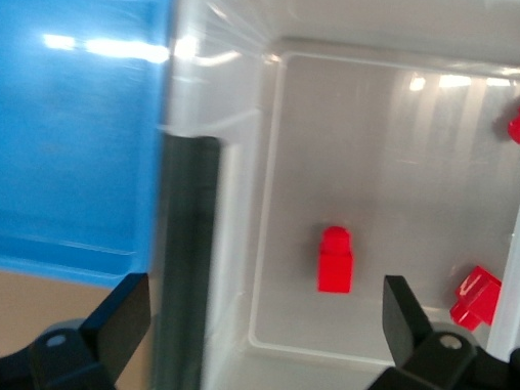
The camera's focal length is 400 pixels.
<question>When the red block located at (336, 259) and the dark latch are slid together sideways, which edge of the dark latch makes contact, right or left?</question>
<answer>Right.</answer>
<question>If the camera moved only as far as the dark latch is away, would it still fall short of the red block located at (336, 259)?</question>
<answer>Yes.</answer>
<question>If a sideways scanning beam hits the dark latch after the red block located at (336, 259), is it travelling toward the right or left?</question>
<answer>Left.</answer>
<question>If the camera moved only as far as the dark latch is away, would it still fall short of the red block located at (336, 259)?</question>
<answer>Yes.</answer>
